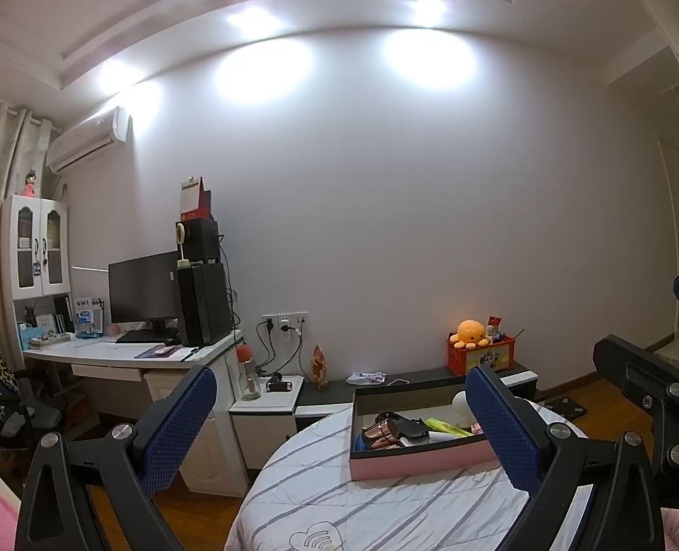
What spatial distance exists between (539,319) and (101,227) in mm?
2903

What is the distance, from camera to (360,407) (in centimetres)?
60.2

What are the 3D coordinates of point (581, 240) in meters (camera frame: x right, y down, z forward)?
(1.597, -0.239, 1.513)

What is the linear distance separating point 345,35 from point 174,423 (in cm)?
212.0

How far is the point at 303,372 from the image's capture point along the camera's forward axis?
5.162 ft

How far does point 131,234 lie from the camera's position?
61.70 inches

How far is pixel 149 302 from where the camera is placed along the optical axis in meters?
1.405

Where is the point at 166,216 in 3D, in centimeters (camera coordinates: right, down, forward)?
(-101.7, -35.0, 155.6)

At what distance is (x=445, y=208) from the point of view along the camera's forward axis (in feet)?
5.010

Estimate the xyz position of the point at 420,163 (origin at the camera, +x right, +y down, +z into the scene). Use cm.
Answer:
(43.7, -60.5, 151.9)

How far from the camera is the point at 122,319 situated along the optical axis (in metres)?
1.409

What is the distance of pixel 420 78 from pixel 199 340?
1.869m

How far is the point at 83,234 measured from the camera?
1.583 metres

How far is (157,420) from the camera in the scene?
0.244ft

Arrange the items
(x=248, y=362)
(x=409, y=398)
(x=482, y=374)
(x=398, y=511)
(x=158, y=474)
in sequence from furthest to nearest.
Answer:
(x=248, y=362) → (x=409, y=398) → (x=398, y=511) → (x=482, y=374) → (x=158, y=474)

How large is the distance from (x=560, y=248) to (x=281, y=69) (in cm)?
204.2

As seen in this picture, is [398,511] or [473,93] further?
[473,93]

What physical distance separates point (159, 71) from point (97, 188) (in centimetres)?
94.8

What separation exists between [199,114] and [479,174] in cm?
170.2

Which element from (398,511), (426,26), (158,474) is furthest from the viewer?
(426,26)

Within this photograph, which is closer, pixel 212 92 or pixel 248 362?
pixel 248 362

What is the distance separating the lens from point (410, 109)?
150.5 centimetres
